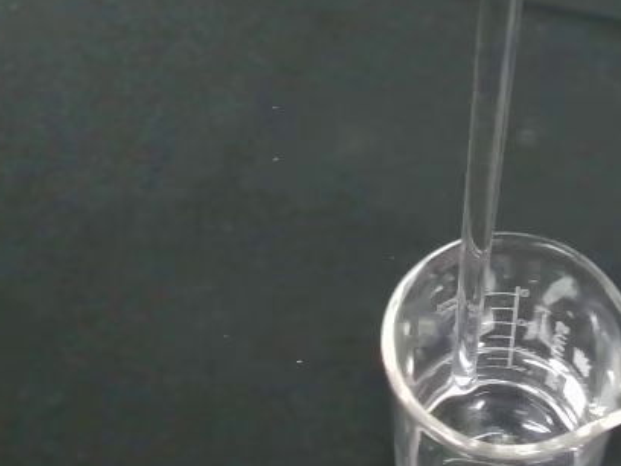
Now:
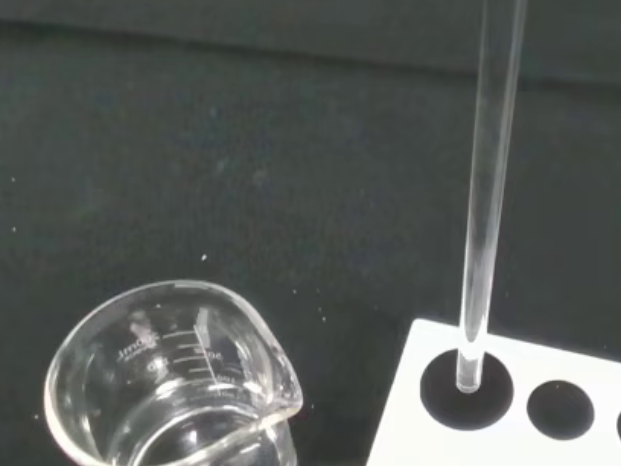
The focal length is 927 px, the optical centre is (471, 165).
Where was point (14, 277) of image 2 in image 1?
[277, 211]
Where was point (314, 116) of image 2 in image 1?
[583, 77]
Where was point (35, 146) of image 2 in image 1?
[296, 77]
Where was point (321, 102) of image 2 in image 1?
[590, 63]
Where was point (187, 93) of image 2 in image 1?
[449, 39]
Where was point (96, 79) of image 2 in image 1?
[355, 15]
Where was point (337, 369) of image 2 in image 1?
hidden
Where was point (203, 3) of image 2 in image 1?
out of view
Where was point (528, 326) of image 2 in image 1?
out of view
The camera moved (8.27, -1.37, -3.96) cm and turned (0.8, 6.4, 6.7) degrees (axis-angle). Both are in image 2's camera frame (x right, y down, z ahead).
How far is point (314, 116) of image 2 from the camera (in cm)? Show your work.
In image 1: (583, 77)
Lens distortion: small
With the camera's turn undone = (583, 77) rotated by (-0.8, -6.4, -6.7) degrees = (469, 84)
Shift in x = 469 - 314 = 155 px
Pixels from centre = 469 - 471 = -2 px
Depth = (focal length × move right - pixels from centre × move ahead) / shift = (927 × 8.27 - (-2) × (-3.96)) / 155 = (7666.29 - 7.92) / 155 = 7658.37 / 155 = 49.4 cm
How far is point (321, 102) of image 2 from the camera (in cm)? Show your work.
In image 1: (590, 63)
Lens distortion: small
With the camera's turn undone = (590, 63) rotated by (-0.8, -6.4, -6.7) degrees = (474, 70)
Shift in x = 474 - 321 = 153 px
Pixels from centre = 474 - 471 = 3 px
Depth = (focal length × move right - pixels from centre × move ahead) / shift = (927 × 8.27 - 3 × (-3.96)) / 153 = (7666.29 - (-11.88)) / 153 = 7678.17 / 153 = 50.2 cm
